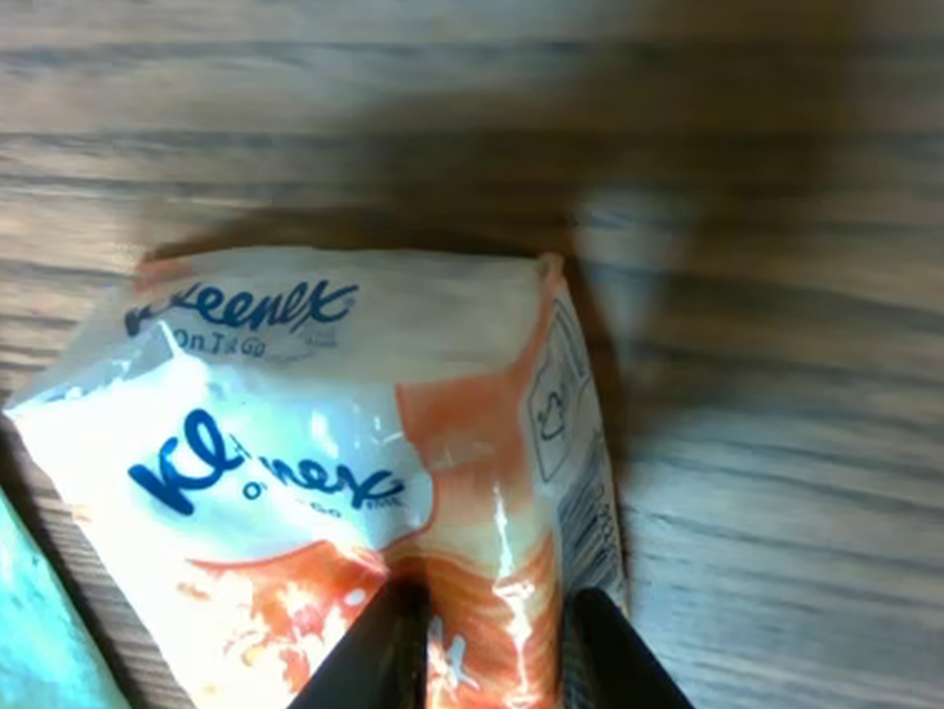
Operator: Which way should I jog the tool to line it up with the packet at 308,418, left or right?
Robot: left
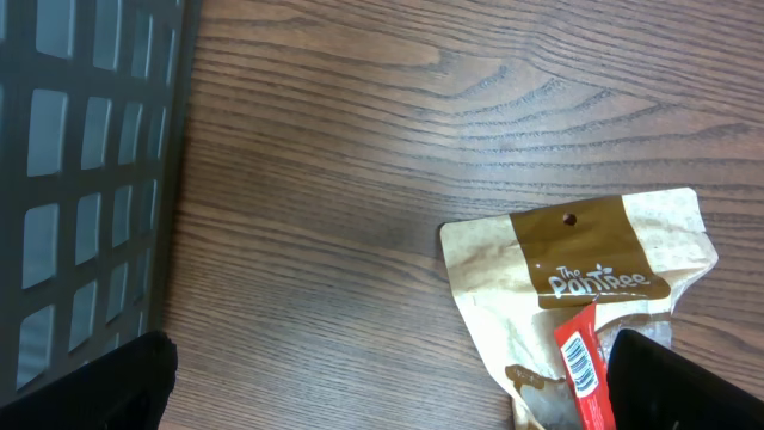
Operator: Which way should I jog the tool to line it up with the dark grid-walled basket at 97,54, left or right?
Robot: left
